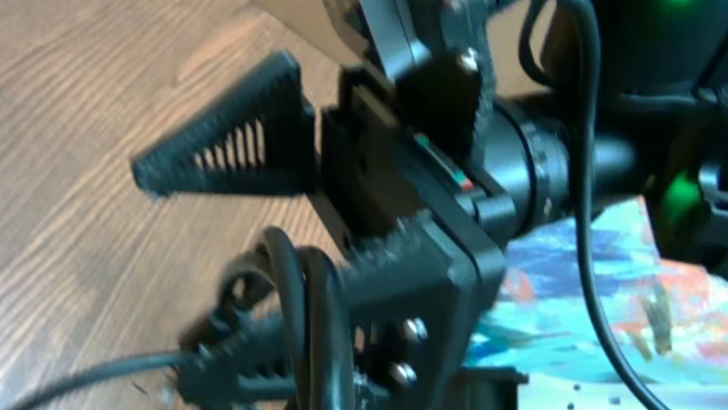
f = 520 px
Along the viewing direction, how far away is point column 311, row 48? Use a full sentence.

Point column 311, row 48 lies at roughly 833 millimetres from the camera.

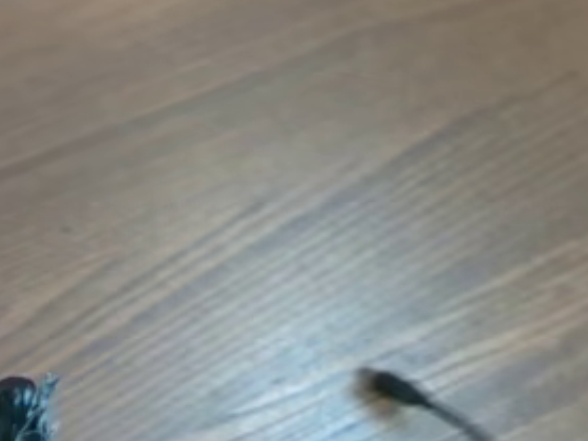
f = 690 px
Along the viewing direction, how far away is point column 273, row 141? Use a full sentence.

Point column 273, row 141 lies at roughly 495 millimetres from the camera.

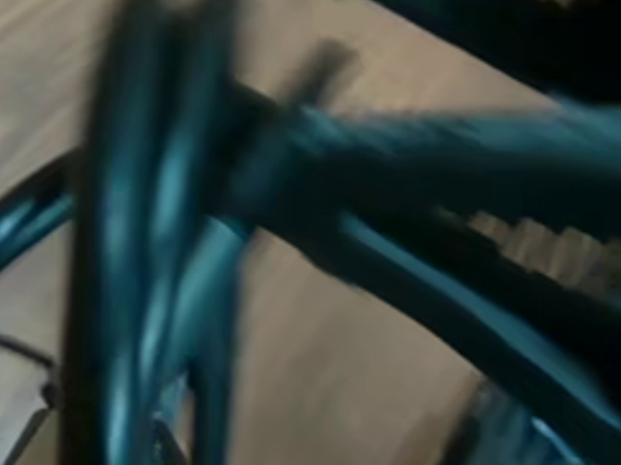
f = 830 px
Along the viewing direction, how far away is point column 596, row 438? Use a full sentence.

Point column 596, row 438 lies at roughly 118 millimetres from the camera.

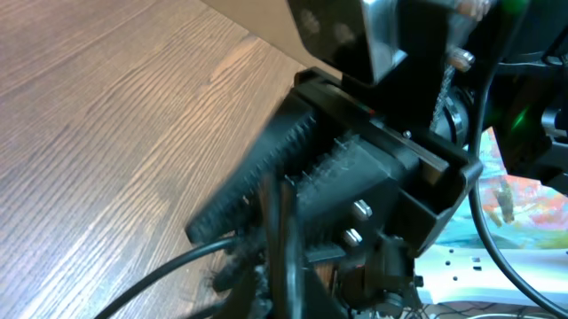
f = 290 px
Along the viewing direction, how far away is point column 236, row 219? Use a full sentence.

Point column 236, row 219 lies at roughly 120 millimetres from the camera.

